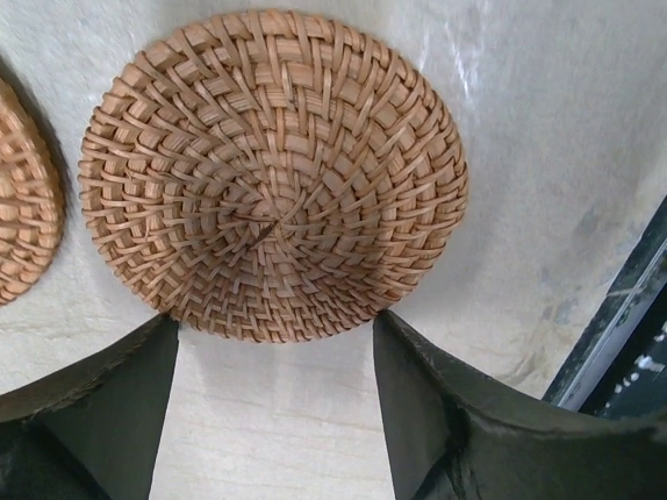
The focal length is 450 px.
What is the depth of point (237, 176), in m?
0.111
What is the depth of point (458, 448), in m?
0.071
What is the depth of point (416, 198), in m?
0.113
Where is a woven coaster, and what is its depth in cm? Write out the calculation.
Location: (275, 177)
Edges: (120, 76), (419, 276)
Size in pixels = √((419 - 120)² + (276 - 76)²) = 360 px
Actual size ≈ 9.1 cm
Depth = focal length · actual size / size in pixels = 450 · 9.1 / 360 = 11.4 cm
